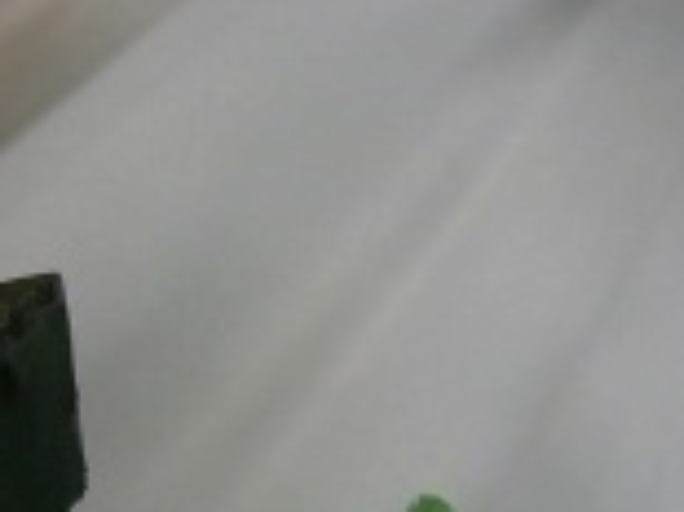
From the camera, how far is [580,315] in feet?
0.74

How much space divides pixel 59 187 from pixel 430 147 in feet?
0.30

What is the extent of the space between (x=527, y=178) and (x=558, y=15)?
68mm

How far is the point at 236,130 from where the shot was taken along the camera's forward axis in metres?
0.25

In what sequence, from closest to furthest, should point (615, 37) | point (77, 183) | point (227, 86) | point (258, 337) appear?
point (258, 337) < point (77, 183) < point (227, 86) < point (615, 37)

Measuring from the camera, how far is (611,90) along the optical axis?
0.895ft

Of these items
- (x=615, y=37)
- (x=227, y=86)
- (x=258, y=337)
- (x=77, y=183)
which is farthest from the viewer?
(x=615, y=37)

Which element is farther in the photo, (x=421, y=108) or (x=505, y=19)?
(x=505, y=19)

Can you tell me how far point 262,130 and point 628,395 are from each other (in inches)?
4.51

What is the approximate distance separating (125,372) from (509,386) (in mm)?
84

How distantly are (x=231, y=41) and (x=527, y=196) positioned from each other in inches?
3.65

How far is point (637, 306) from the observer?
0.23m

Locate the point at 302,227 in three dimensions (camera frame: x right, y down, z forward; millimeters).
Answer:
(-9, -7, 237)

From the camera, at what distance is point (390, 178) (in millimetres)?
247

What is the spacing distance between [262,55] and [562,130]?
85 millimetres

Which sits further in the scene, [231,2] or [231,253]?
[231,2]

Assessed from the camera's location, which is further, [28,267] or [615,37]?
[615,37]

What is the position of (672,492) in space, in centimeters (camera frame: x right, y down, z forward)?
(7.2, 5.2, 20.2)

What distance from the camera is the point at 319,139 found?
253mm

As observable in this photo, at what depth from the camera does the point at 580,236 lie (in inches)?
9.48

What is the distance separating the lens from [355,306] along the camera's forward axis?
224mm

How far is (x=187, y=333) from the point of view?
217 millimetres

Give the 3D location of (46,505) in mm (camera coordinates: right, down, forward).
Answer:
(-26, 22, 87)
